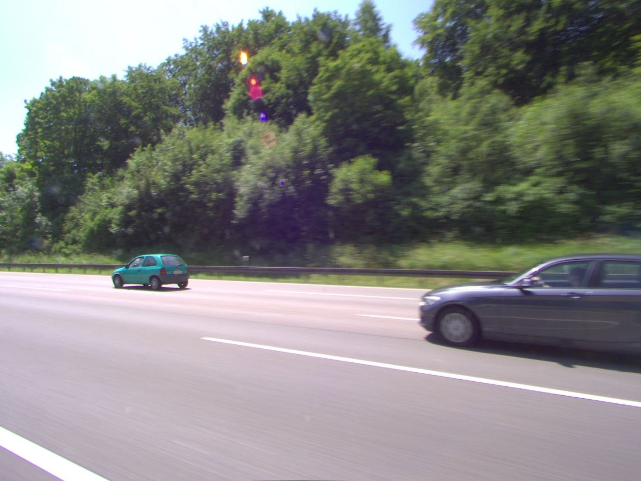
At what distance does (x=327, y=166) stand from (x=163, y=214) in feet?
52.7

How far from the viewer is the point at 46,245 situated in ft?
138

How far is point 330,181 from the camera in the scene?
26590mm

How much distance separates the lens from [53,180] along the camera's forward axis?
46850 millimetres

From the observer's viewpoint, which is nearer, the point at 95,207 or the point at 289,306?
the point at 289,306

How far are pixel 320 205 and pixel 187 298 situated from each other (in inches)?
577

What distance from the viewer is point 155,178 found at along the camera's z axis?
104 ft

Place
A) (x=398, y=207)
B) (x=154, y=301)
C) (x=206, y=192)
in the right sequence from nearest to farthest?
(x=154, y=301) → (x=398, y=207) → (x=206, y=192)

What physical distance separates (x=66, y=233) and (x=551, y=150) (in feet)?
146

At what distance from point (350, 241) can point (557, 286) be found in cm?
1949

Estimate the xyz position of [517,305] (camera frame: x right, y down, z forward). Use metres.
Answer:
(2.82, 0.90, 5.83)

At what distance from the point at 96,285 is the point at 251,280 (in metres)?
7.55

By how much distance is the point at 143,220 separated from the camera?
33.2 m

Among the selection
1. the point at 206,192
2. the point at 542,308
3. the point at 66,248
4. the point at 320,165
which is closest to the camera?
the point at 542,308

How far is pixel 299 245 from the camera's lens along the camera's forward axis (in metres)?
26.1

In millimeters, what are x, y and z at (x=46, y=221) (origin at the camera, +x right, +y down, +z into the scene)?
(-30059, -2034, 41475)

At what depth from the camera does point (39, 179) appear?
50.0m

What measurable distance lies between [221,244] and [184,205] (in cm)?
449

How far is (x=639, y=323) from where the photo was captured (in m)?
5.11

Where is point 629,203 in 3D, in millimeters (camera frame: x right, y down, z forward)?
(13985, -1619, 18731)

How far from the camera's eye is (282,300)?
1211cm

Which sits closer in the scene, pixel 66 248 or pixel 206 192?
pixel 206 192
